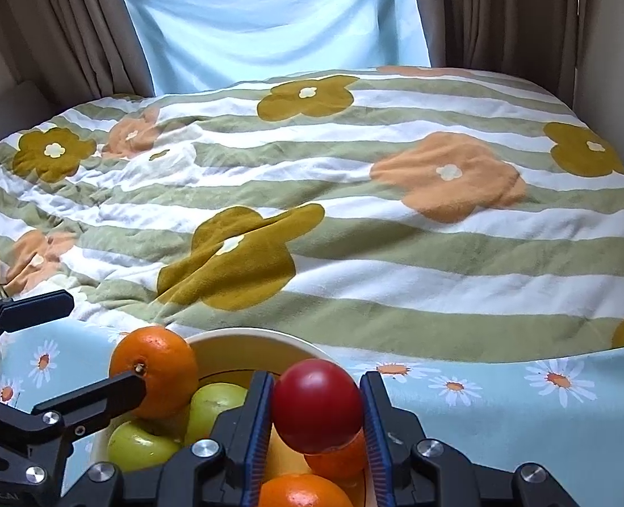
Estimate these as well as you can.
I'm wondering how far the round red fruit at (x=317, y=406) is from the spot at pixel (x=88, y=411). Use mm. Approx. 89 mm
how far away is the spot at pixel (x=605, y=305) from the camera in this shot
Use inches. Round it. Approx. 14 in
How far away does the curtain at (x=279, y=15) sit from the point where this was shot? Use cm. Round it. Approx. 110 cm
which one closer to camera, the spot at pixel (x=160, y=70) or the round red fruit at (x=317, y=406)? The round red fruit at (x=317, y=406)
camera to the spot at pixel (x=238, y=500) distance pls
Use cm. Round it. Approx. 6 cm
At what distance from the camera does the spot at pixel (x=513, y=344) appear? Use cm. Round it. Approx. 38 cm
